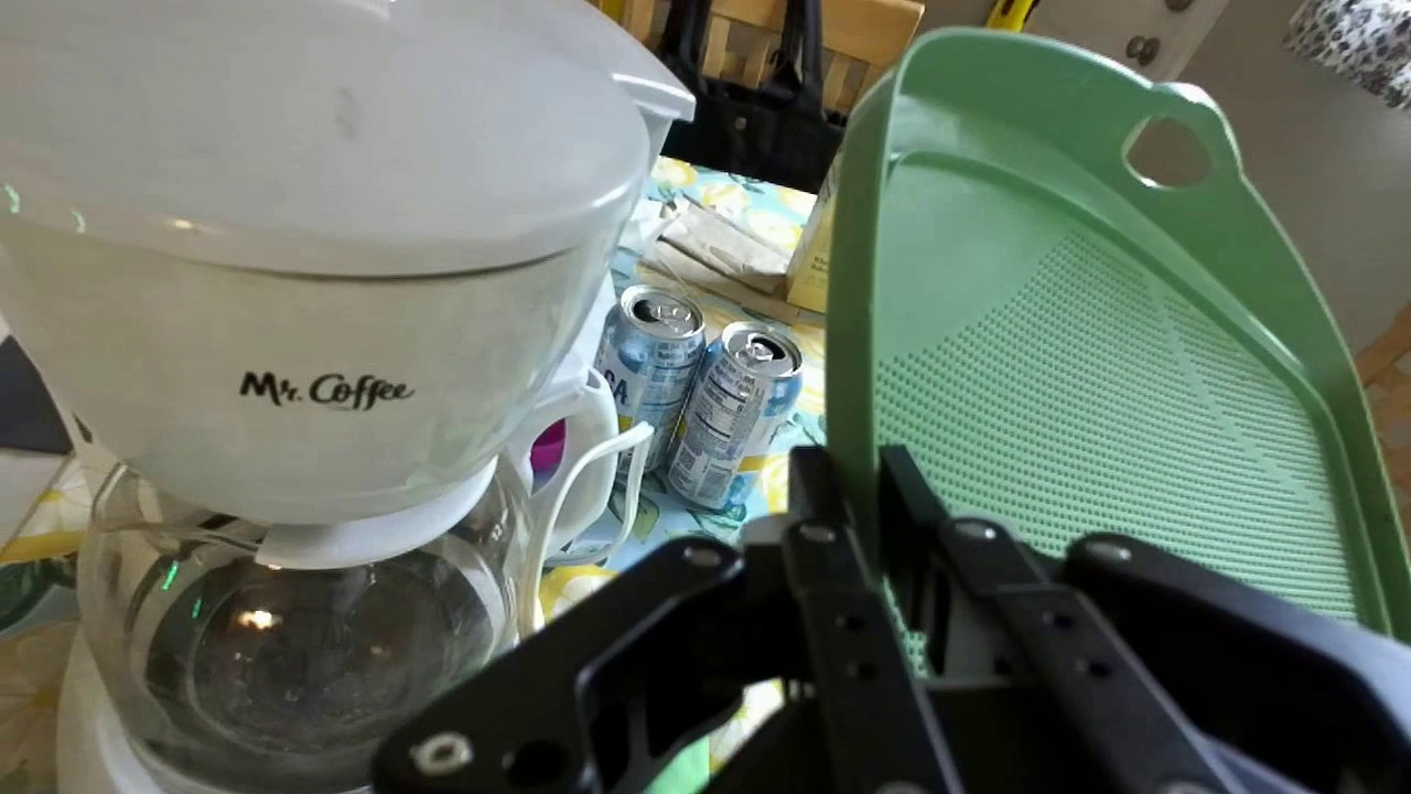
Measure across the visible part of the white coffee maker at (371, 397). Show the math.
Actual span ≈ 17.9 cm
Edges: (60, 397), (603, 397)
Apparent span = 603 - 60 = 543 px
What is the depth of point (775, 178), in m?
1.13
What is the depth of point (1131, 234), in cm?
26.9
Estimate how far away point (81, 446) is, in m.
0.30
